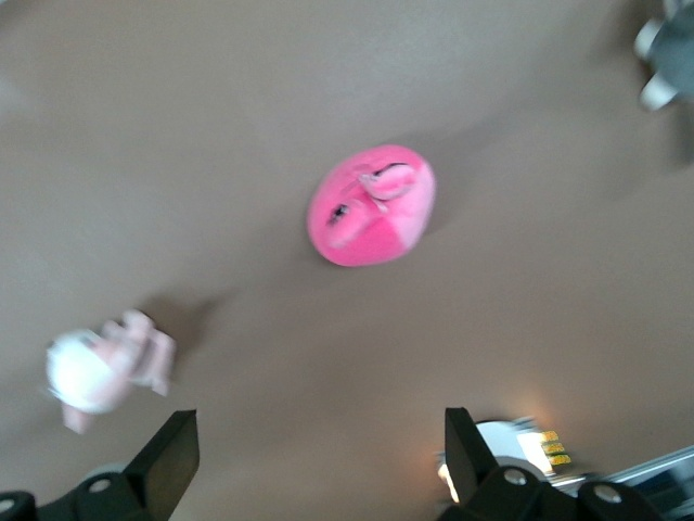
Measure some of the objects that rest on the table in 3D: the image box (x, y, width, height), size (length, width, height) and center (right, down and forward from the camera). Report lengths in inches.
- pink plush toy: [307, 144, 128, 123], [7.4, 6.2, 3.9], [1.3, -2.8, 23.8] in
- white and pink plush toy: [47, 310, 129, 123], [6.1, 4.7, 6.8], [-14.0, 6.7, 25.9] in

